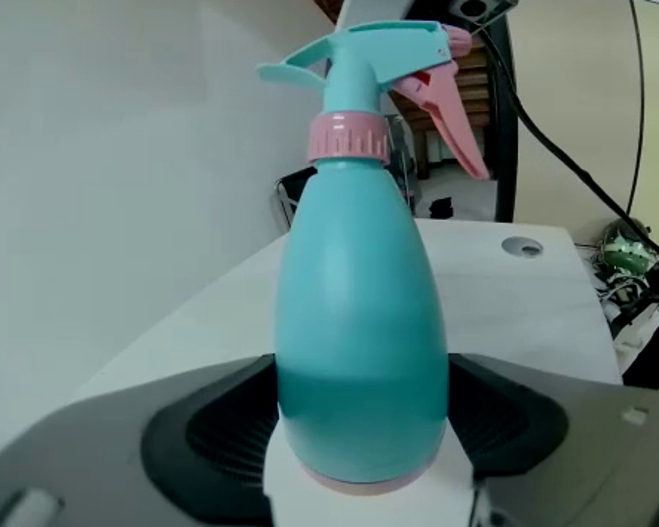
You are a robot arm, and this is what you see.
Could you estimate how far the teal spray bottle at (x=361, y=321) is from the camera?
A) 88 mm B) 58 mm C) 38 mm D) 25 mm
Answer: B
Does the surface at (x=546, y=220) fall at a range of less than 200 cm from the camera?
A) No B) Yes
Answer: B
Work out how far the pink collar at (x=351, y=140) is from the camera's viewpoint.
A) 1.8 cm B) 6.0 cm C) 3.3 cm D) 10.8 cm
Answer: B
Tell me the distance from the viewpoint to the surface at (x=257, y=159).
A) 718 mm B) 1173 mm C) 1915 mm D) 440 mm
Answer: B
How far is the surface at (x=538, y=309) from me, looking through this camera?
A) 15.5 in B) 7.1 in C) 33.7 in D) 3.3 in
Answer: B
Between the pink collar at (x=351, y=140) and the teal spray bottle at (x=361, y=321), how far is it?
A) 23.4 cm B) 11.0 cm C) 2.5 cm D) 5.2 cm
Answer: D
